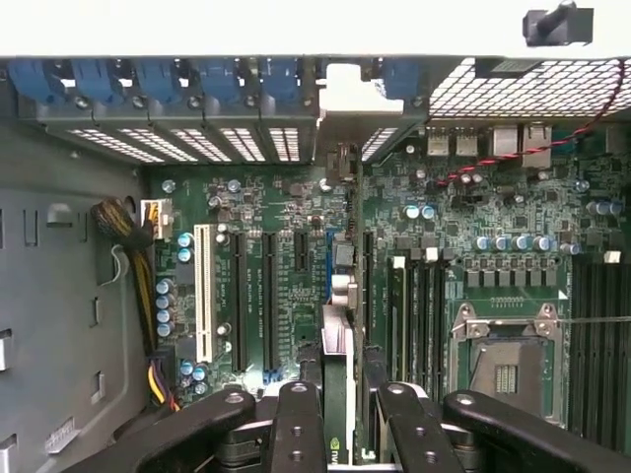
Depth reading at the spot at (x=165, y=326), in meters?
Its depth is about 0.245 m.

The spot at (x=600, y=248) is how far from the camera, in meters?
Depth: 0.255 m.

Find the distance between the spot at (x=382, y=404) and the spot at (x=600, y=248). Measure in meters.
Roughly 0.236 m in a straight line.

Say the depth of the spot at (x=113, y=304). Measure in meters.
The depth is 0.214 m.

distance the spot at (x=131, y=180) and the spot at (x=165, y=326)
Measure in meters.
About 0.093 m apart.

